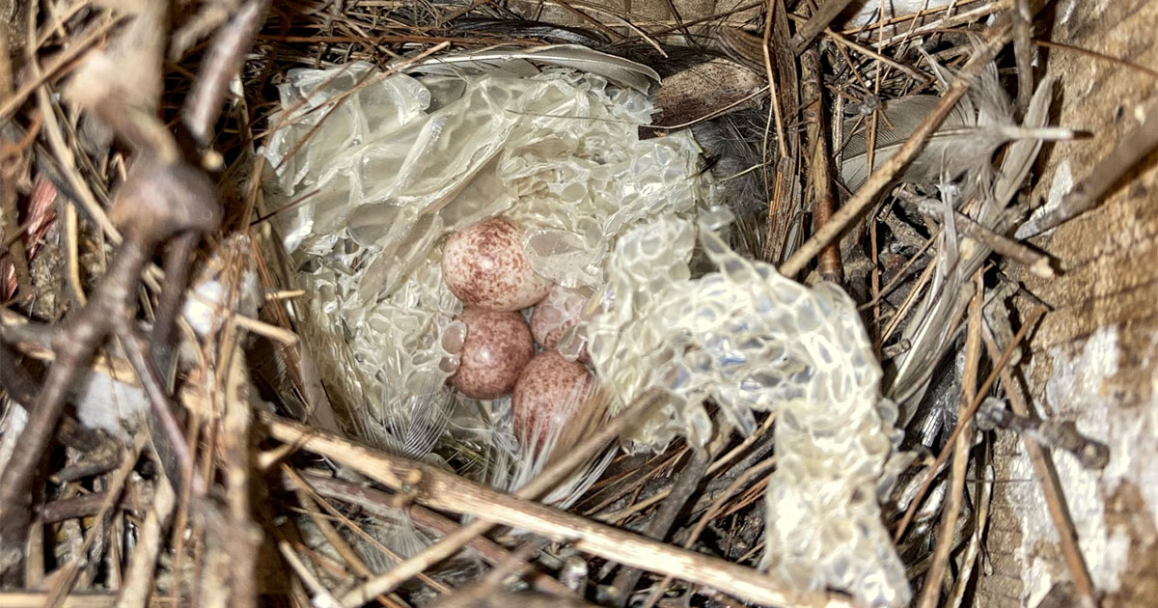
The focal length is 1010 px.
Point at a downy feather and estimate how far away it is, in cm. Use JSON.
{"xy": [950, 137], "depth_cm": 16.7}
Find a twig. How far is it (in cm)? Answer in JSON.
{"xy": [419, 519], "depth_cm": 15.7}
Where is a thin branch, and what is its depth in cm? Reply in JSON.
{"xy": [899, 155], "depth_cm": 16.2}
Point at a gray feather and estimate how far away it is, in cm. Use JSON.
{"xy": [546, 58], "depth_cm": 19.7}
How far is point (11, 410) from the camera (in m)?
0.152
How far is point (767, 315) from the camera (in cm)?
15.1
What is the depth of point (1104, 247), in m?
0.148
